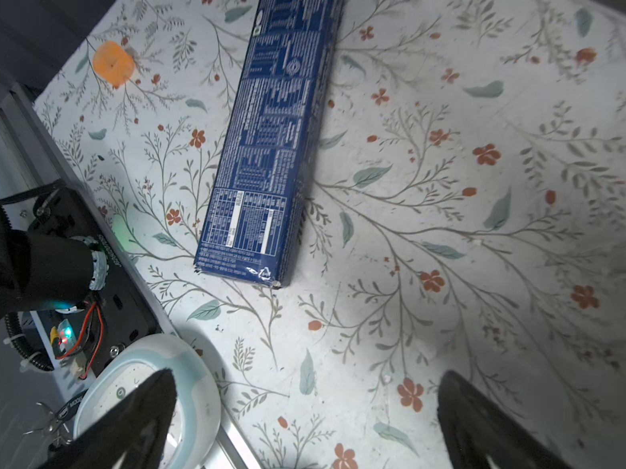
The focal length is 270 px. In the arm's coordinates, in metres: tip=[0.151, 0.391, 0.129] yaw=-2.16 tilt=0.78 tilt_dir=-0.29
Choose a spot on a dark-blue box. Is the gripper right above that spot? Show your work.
Dark-blue box: at (246, 243)
Where the gripper would land: (345, 347)
Gap right in the image ≈ -0.066 m
Gap up in the image ≈ 0.069 m
Image right, in the arm's axes = (cos(yaw), sin(yaw)) = (cos(-2.16), sin(-2.16)) = (-0.556, -0.831)
Image up, in the arm's axes = (-sin(yaw), cos(yaw)) = (0.831, -0.556)
Move = gap right · image right + gap up · image up = -0.066 · (-0.556, -0.831) + 0.069 · (0.831, -0.556) = (0.094, 0.016) m
New position = tip + move = (0.151, 0.391) + (0.094, 0.016) = (0.245, 0.407) m
Length of the move = √(0.094² + 0.016²) = 0.095 m
Lined up (within 0.02 m)? 0.095 ≥ 0.02, so no
